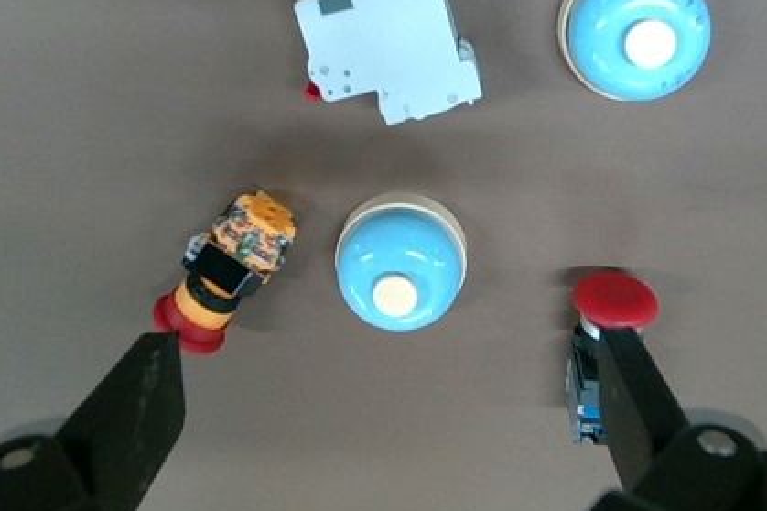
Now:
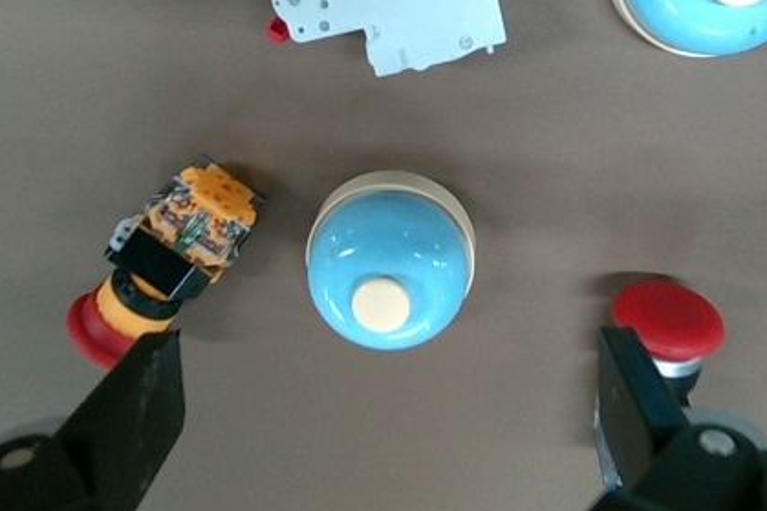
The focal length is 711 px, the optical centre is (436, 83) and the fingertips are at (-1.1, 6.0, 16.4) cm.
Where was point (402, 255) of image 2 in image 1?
[410, 258]
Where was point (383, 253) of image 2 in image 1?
[395, 257]
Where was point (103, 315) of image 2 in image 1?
[181, 311]
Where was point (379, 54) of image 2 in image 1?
[389, 108]
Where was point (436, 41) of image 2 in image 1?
[430, 97]
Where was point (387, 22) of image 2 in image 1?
[393, 85]
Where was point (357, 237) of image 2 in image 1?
[375, 244]
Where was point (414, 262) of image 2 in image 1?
[419, 263]
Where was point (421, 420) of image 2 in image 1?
[428, 388]
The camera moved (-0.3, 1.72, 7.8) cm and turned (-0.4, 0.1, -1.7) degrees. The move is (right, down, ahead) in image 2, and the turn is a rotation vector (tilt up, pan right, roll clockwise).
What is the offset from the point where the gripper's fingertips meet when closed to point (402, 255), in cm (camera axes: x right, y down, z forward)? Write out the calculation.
Same point in image 1: (410, 258)
Lens distortion: small
With the camera's turn undone = (410, 258) rotated by (0.4, -0.1, 1.7) degrees = (404, 252)
Shift in y = 252 - 255 = -3 px, too small to triangulate
Depth ≈ 24.1 cm
Right of the camera = (x - centre x) * depth / focal length = (402 - 436) * 24.1 / 711 = -1.2 cm
Down from the camera = (y - centre y) * depth / focal length = (255 - 83) * 24.1 / 711 = 5.8 cm
Offset = (right, down, depth) - fingertips = (-1.2, 5.8, 24.1) - (-1.1, 6.0, 16.4) = (-0.1, -0.2, 7.7) cm
Between the fingers? no
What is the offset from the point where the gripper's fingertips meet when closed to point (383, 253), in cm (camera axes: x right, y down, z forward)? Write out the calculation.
Same point in image 1: (395, 257)
Lens distortion: small
With the camera's turn undone = (395, 257) rotated by (0.4, -0.1, 1.7) degrees = (389, 250)
Shift in x = 389 - 383 = 6 px, too small to triangulate
Depth ≈ 24.1 cm
Right of the camera = (x - centre x) * depth / focal length = (383 - 436) * 24.1 / 711 = -1.8 cm
Down from the camera = (y - centre y) * depth / focal length = (253 - 83) * 24.1 / 711 = 5.8 cm
Offset = (right, down, depth) - fingertips = (-1.8, 5.8, 24.1) - (-1.1, 6.0, 16.4) = (-0.7, -0.2, 7.7) cm
Between the fingers? no
